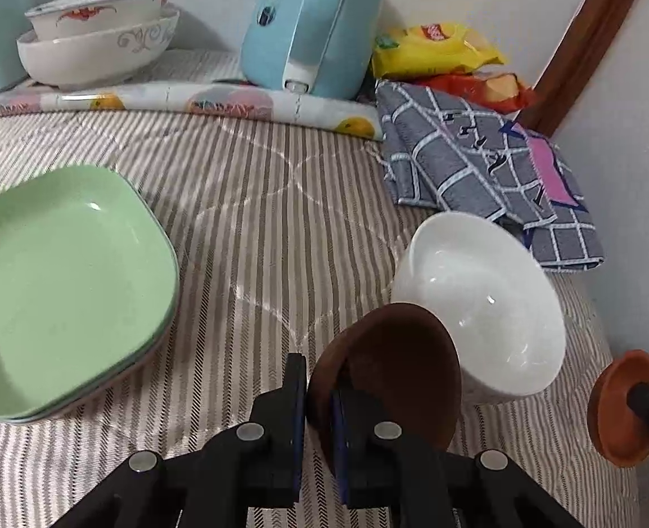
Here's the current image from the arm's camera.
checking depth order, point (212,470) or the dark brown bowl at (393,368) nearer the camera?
Point (212,470)
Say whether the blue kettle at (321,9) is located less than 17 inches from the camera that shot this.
Yes
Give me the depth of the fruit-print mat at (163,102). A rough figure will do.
Approximately 11 inches
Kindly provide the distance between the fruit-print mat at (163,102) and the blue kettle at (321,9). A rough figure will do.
Approximately 6 inches
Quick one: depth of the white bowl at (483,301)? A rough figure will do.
Approximately 9 inches
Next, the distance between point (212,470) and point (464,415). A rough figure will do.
Approximately 7 inches
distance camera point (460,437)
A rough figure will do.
Approximately 7 inches
